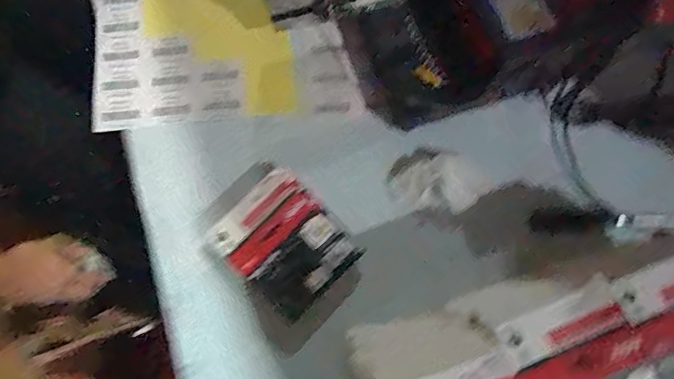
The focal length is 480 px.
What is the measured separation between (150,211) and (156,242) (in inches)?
1.42

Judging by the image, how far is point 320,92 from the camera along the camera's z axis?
22.78 inches

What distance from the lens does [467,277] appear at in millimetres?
514

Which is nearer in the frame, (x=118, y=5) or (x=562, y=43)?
(x=562, y=43)

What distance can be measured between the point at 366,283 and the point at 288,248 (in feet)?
0.31

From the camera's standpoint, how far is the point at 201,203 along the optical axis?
0.54 meters

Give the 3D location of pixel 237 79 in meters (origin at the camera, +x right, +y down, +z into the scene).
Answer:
(-0.121, -0.133, 0.583)

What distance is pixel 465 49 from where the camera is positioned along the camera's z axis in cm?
53.7

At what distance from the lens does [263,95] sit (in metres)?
0.58

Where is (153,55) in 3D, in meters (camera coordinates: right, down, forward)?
(-0.222, -0.163, 0.584)

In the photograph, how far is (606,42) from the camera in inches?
20.10

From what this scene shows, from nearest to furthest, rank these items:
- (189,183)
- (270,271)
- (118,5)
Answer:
1. (270,271)
2. (189,183)
3. (118,5)

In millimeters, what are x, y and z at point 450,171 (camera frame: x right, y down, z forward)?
(128, -20, 541)

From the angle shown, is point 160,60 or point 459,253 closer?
point 459,253

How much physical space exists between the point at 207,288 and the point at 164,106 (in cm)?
22.2

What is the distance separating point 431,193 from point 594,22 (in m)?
0.25

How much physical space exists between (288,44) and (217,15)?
3.85 inches

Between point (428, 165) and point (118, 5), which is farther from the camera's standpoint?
point (118, 5)

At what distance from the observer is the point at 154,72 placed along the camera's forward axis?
0.58 meters

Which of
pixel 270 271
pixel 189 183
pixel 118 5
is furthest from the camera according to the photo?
pixel 118 5

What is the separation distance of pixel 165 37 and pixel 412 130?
32.4cm

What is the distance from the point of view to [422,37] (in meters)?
0.55

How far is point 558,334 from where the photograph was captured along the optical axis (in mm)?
377
